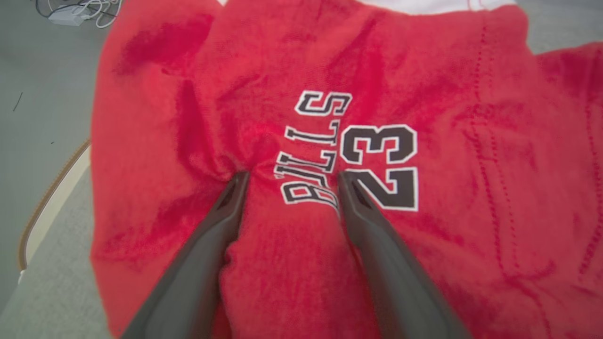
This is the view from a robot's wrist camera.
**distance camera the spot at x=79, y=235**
5.3 in

